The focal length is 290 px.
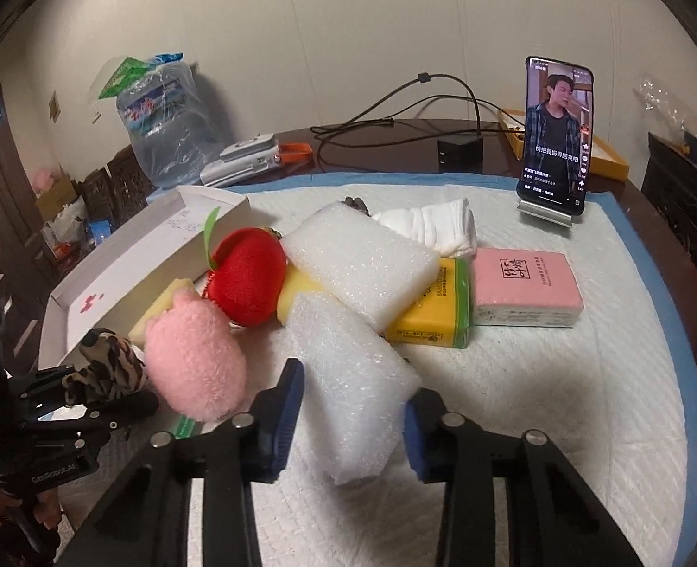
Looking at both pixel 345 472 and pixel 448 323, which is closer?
pixel 345 472

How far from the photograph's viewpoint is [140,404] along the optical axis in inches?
5.34

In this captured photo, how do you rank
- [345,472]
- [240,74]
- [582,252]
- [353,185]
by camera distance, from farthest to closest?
[240,74] → [353,185] → [582,252] → [345,472]

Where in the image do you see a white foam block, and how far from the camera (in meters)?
(346,382), 0.104 meters

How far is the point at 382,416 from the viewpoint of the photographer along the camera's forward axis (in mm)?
95

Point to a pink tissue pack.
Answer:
(526, 289)

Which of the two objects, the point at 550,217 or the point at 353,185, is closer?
the point at 550,217

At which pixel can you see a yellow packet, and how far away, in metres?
[433,303], 0.150 metres

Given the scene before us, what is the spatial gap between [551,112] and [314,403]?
31.2cm

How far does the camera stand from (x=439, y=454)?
68 millimetres

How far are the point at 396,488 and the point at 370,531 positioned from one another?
0.024m

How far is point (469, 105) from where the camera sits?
536 millimetres

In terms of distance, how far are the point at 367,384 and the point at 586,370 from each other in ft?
0.452

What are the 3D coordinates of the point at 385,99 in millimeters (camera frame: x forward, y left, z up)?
(599, -91, 458)

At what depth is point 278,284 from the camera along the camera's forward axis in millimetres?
174

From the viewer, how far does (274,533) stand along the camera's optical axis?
94mm

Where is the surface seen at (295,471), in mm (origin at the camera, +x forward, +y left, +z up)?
(118, 26, -93)

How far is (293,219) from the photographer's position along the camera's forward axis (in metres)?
0.303

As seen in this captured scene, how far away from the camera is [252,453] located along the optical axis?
0.217ft

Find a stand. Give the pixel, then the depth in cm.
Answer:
[546, 213], 21.5 cm

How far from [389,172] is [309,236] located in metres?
0.209
